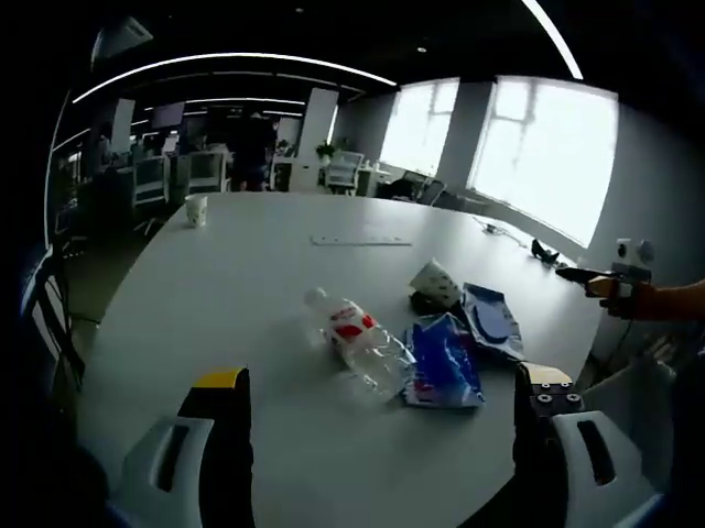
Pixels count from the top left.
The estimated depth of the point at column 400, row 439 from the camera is 18.6 centimeters.
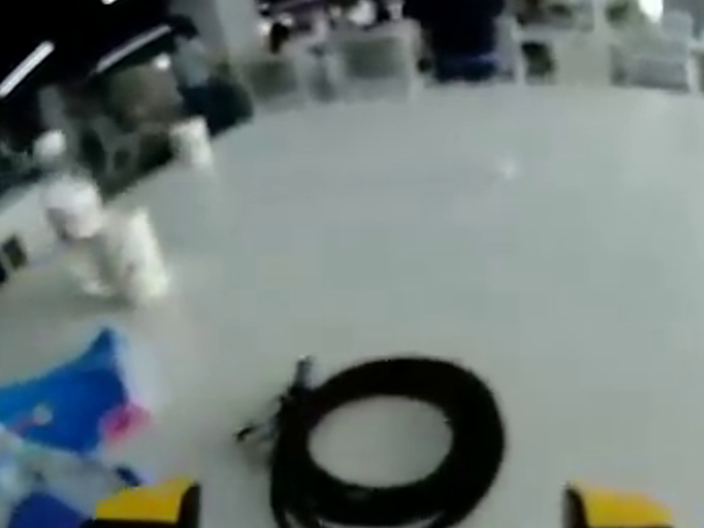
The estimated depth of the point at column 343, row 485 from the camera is 16.6 centimeters.
